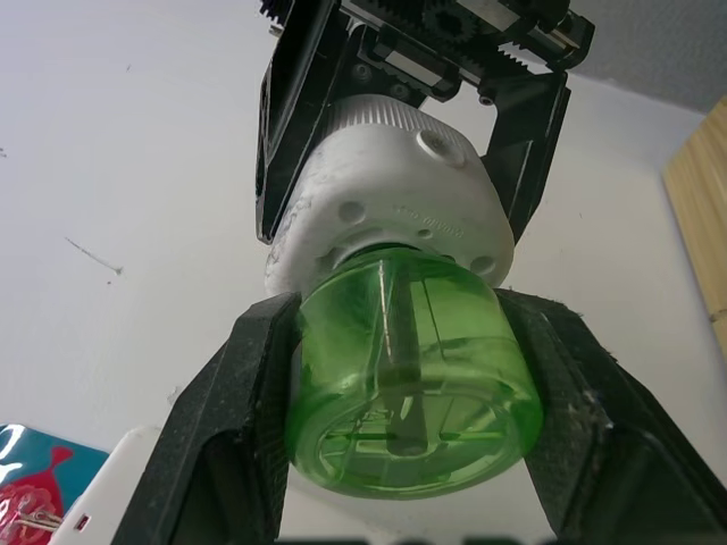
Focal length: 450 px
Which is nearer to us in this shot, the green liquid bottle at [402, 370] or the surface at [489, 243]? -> the green liquid bottle at [402, 370]
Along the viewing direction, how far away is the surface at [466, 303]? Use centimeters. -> 7.5 cm
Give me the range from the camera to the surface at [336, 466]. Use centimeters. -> 7.5 cm
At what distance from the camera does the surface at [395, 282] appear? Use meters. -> 0.076 m
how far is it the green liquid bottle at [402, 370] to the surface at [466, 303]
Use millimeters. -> 18 mm
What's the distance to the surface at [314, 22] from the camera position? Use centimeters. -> 11.4 cm
